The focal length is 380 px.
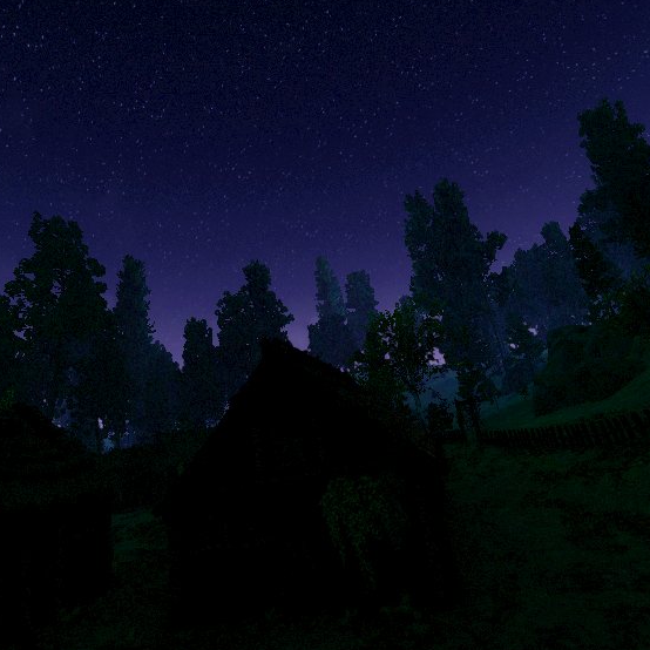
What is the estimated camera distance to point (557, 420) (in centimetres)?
3670

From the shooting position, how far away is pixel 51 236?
79574mm

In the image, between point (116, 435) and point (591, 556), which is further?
point (116, 435)

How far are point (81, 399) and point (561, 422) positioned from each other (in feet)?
257

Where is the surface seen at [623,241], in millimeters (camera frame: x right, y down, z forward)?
(57056, -15942, 69167)

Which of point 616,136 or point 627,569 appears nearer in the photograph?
point 627,569

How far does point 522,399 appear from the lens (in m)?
67.2

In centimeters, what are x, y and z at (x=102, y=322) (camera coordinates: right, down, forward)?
(-4387, -53, 7647)

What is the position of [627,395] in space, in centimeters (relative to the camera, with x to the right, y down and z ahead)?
(3002, 706, 3595)

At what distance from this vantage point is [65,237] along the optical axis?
81.4m

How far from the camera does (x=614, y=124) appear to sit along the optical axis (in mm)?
69259

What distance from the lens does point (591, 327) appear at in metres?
58.0

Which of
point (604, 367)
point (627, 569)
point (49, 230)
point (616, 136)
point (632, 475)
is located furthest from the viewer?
point (49, 230)

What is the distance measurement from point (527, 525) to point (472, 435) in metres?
41.8

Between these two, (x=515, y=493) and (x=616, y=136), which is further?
(x=616, y=136)

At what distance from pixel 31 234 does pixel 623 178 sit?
115 m

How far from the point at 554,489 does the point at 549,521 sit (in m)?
3.92

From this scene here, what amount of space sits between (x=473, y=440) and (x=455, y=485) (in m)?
11.1

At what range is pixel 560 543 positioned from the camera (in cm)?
1201

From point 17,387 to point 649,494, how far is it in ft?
309

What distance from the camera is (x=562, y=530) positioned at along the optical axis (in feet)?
43.0

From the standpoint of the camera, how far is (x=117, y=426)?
269ft

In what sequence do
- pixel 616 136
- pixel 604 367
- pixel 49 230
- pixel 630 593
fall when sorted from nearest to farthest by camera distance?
pixel 630 593 → pixel 604 367 → pixel 616 136 → pixel 49 230
